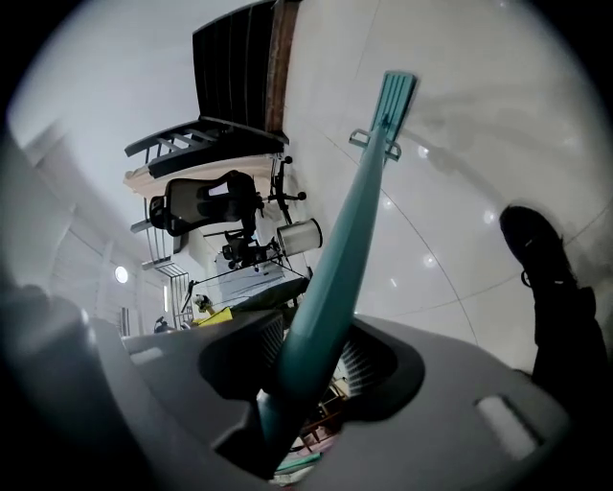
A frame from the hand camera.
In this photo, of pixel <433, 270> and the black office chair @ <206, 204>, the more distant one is the black office chair @ <206, 204>.
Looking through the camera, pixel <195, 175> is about 110.8 centimetres away.
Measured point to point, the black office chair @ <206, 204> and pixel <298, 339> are 113.9 centimetres apart.
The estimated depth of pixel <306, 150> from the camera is 89.3 centimetres.
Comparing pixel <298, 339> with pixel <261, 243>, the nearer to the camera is pixel <298, 339>.
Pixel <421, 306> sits 41.2 centimetres from the camera.
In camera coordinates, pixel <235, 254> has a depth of 241.0 centimetres.
